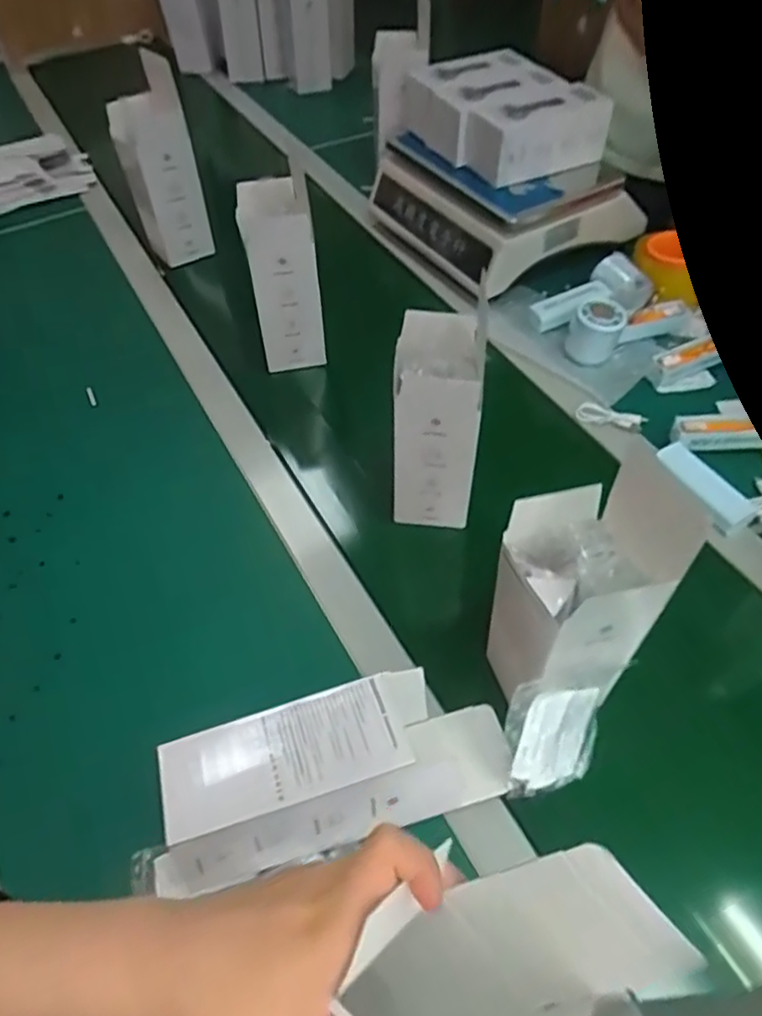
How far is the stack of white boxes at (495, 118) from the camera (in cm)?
89.4
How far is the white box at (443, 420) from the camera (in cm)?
59.9
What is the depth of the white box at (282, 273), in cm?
76.0
